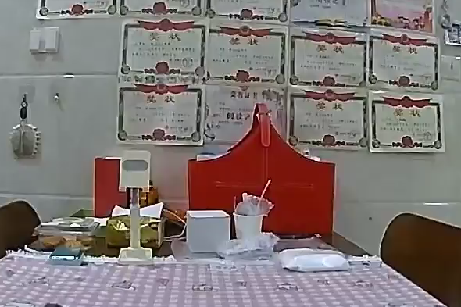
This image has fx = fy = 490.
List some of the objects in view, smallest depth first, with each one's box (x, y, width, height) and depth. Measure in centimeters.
1. white tissue pack: [277, 248, 73, 24], 97.0 cm
2. white paper cup: [234, 213, 30, 26], 113.6 cm
3. red basket: [188, 103, 147, 134], 134.1 cm

